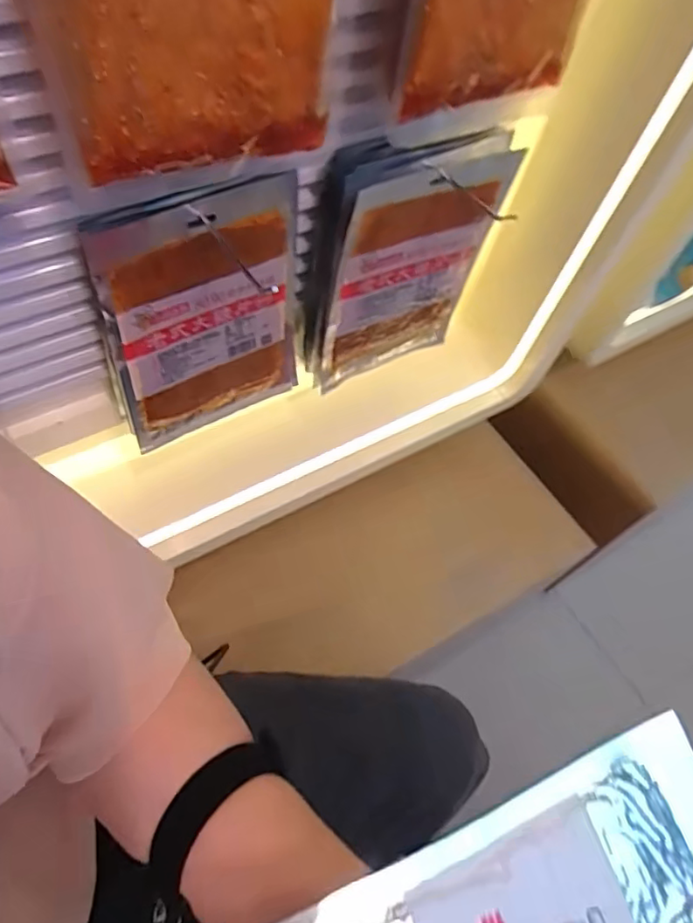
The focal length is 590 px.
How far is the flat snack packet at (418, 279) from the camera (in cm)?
57.9
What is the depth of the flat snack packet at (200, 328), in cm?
52.9
